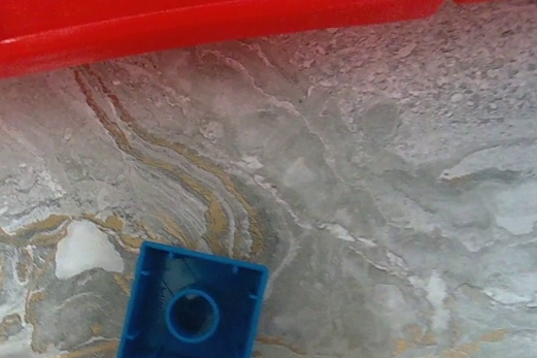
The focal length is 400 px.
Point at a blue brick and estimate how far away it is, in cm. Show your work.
Location: (190, 330)
Opposite edges: (130, 304), (256, 332)
Span in the image = √((256 − 130)² + (332 − 304)²) = 129 px
Real span ≈ 3.1 cm
Distance = focal length × real span / span in the image = 400 × 3.1 / 129 = 9.6 cm
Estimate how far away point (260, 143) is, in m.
0.122
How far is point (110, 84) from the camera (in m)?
0.126
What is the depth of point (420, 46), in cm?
12.0
